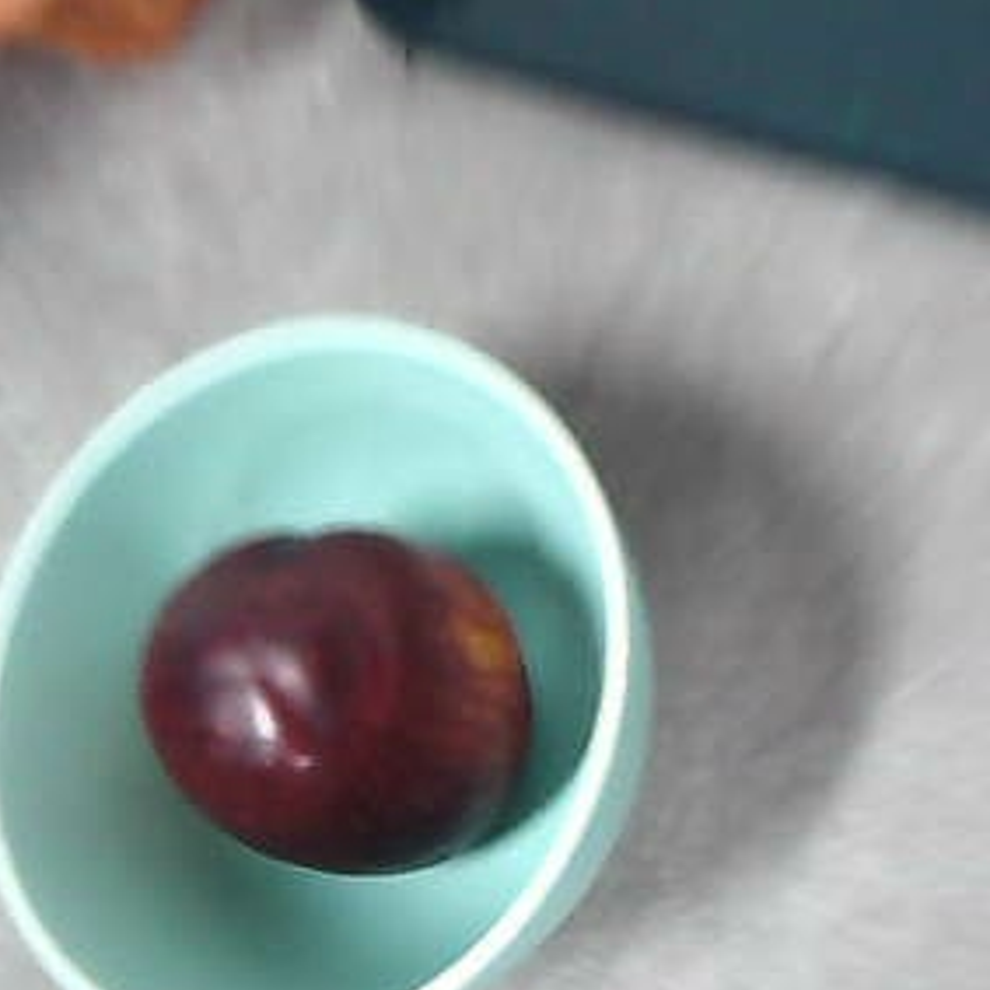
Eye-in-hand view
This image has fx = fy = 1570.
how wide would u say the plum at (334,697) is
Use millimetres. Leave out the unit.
64
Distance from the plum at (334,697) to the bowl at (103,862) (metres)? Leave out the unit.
0.062
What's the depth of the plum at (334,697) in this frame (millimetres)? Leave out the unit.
242
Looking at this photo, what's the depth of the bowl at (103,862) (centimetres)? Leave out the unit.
27.6
